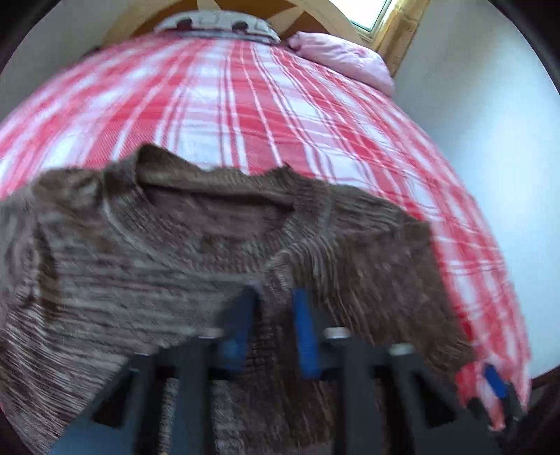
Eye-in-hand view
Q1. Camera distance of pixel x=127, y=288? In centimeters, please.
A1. 10.3 centimeters.

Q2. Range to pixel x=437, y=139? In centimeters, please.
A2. 126.3 centimeters.

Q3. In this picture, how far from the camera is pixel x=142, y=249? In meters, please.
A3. 0.118 meters.

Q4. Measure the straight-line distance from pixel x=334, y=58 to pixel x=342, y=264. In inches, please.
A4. 41.7 inches.

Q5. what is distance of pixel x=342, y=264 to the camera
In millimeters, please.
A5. 146 millimeters.

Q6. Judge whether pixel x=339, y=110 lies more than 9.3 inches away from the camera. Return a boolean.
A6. True

